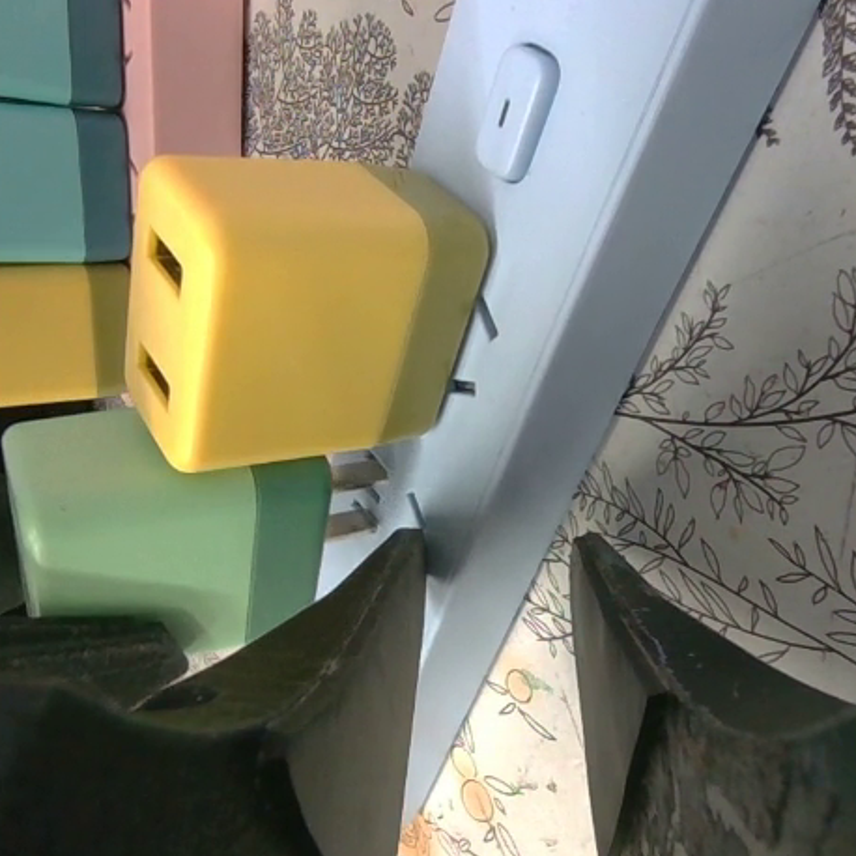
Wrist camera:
In image terms, is the pink power strip left of the end effector? Answer yes or no. -> Yes
fingertips to the pink power strip, forward component along the tool axis only? -> 14.0cm
